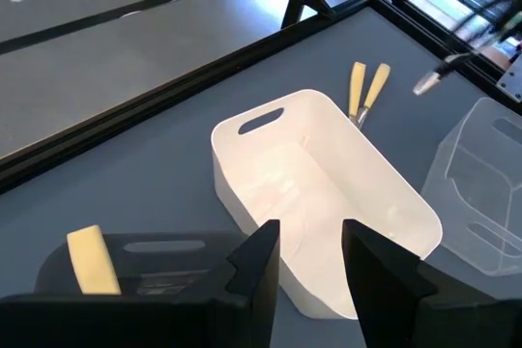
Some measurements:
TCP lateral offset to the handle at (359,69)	10.7 cm to the right
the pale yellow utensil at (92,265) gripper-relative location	12.4 cm to the left, 5.8 cm down and 6.0 cm forward
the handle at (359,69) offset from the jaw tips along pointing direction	40.8 cm
